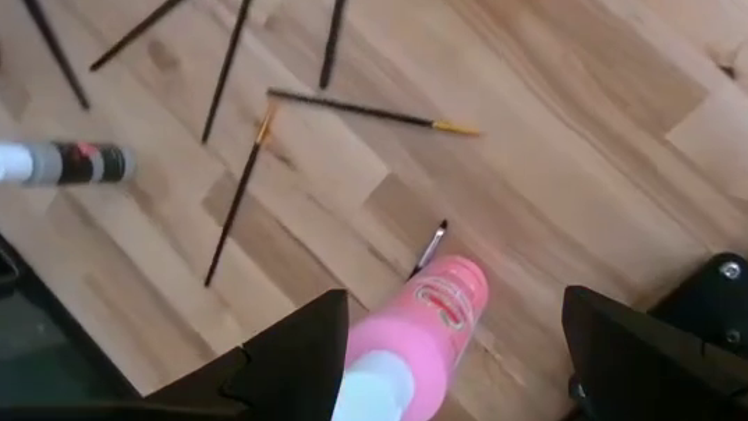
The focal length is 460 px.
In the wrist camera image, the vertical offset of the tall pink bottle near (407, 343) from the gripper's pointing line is 47mm down.
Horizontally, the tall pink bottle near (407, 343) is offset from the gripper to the left.
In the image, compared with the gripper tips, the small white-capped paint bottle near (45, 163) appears higher.
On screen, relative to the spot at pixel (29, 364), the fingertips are higher.
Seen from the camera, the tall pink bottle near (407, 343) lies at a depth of 173mm.
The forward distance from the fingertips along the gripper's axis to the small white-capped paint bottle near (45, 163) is 206mm.
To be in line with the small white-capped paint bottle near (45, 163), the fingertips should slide 268mm left.
